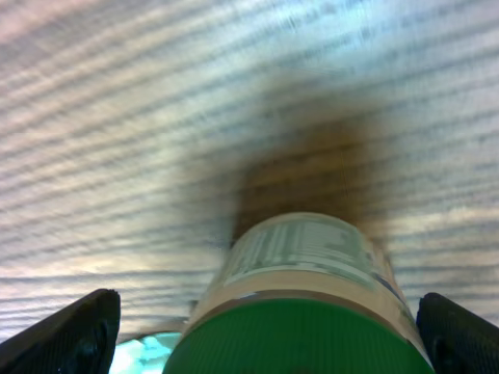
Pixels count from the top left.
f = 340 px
Query: What's the sideways correction so the jaws line up with the dark green ribbed cap?
Result: Right 0.1 inches
